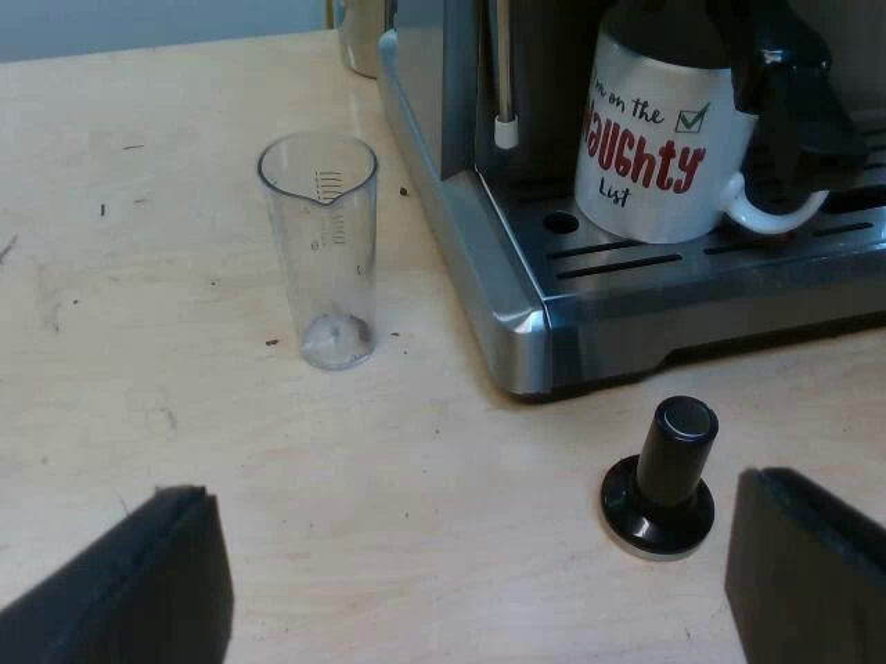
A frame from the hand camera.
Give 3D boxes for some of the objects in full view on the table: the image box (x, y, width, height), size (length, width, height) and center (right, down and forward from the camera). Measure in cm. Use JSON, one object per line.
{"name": "black coffee tamper", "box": [601, 396, 117, 164], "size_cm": [4.6, 3.8, 6.8], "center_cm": [9.2, 6.2, 34.6]}

